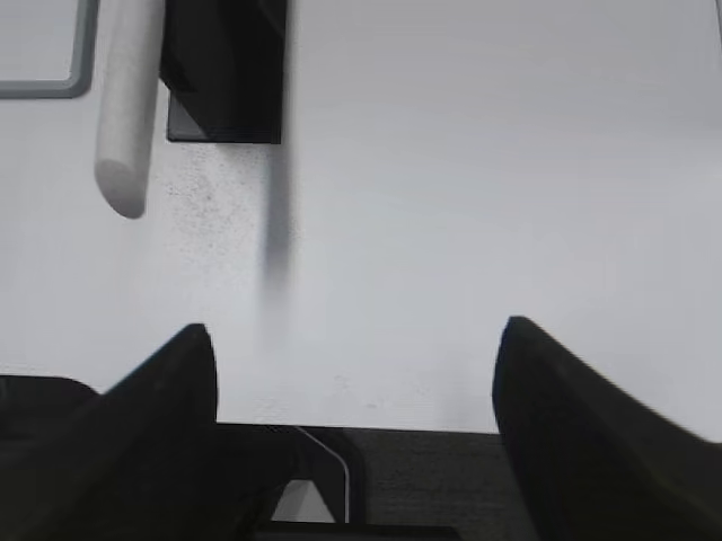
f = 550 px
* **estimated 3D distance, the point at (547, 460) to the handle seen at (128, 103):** 21 centimetres.
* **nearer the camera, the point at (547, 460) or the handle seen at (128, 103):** The point at (547, 460).
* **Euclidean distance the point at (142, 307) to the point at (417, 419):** 19 centimetres.
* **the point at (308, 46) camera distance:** 40 centimetres.
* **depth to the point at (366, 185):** 38 centimetres.
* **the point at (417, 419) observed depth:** 35 centimetres.
